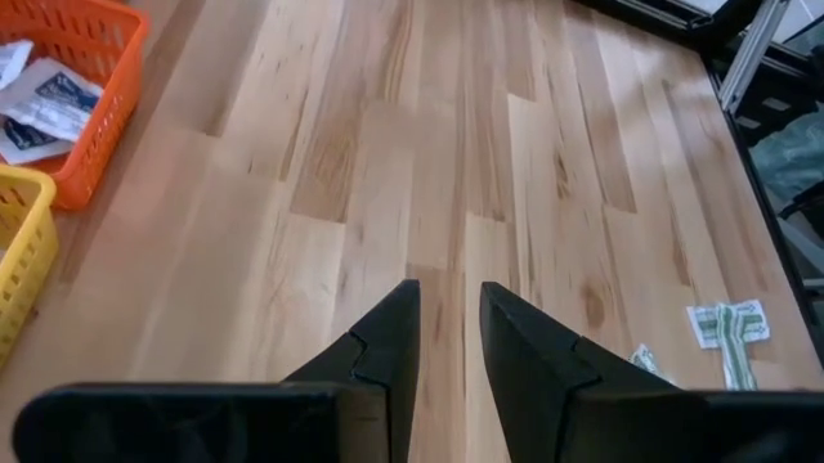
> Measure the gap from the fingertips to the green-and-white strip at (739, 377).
356 millimetres
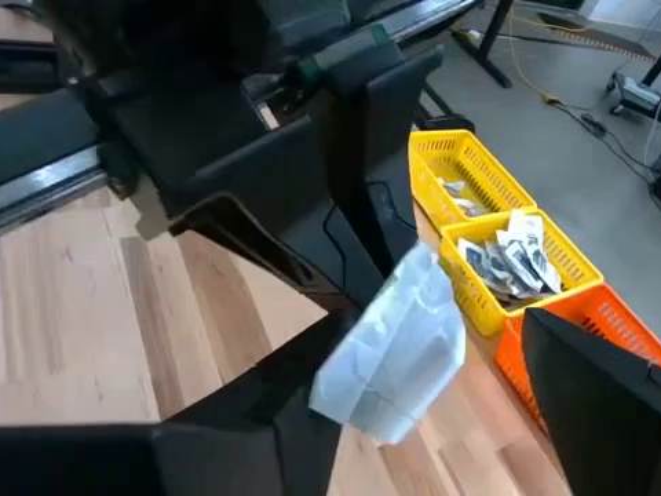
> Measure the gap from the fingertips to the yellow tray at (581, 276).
418 millimetres
